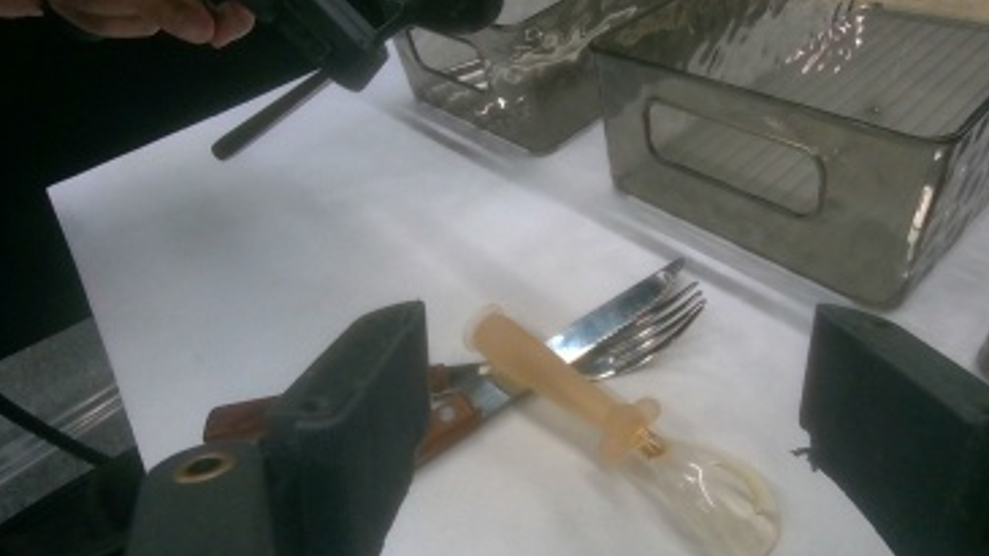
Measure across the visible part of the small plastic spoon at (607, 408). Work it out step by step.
Physical size ≈ 12.7 cm
Endpoints: (492, 312), (773, 547)
Apparent size = √((773 − 492)² + (547 − 312)²) = 366 px
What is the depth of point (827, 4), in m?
0.377
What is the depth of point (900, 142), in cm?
17.7
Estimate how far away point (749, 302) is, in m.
0.241
